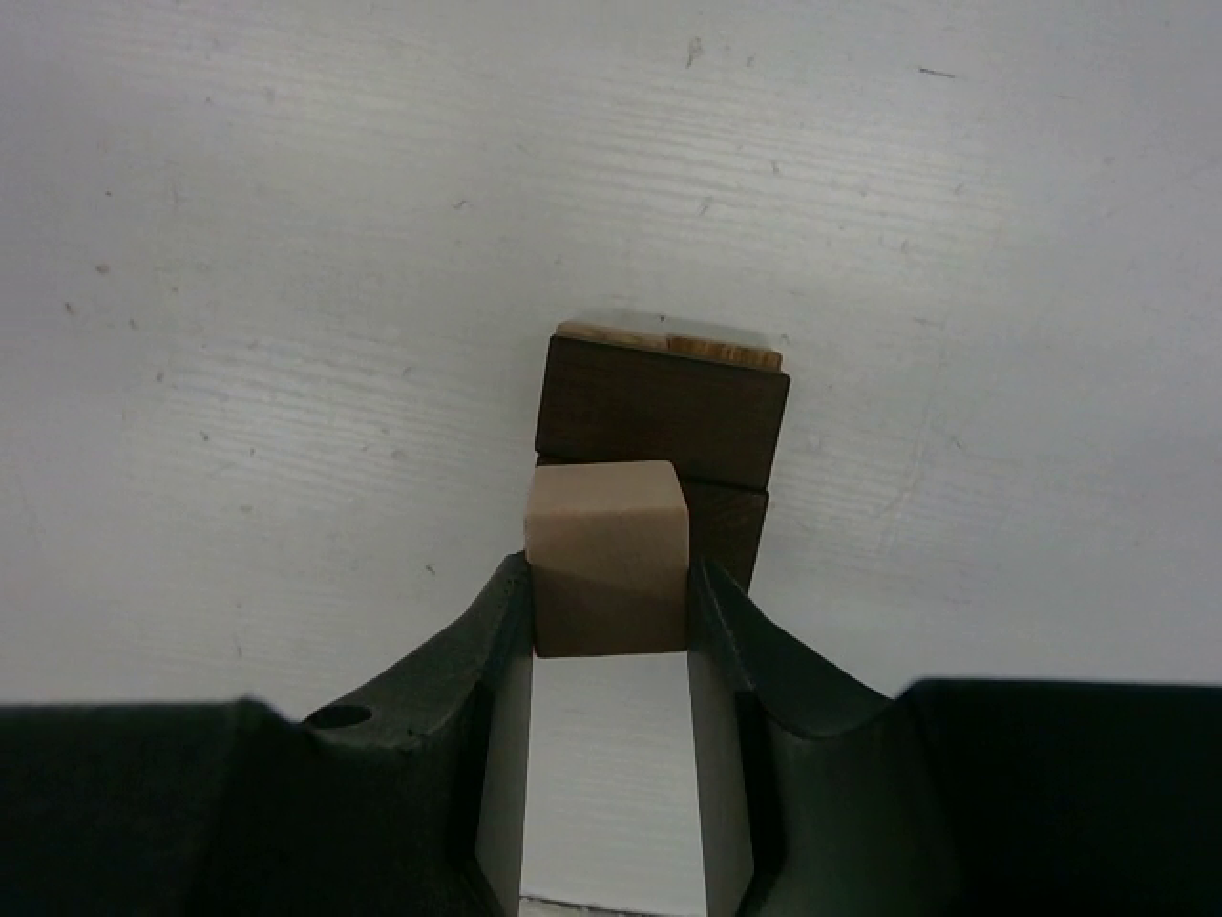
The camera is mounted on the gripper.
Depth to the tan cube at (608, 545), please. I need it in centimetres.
~14.6 cm.

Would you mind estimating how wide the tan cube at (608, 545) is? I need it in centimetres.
~3.1 cm.

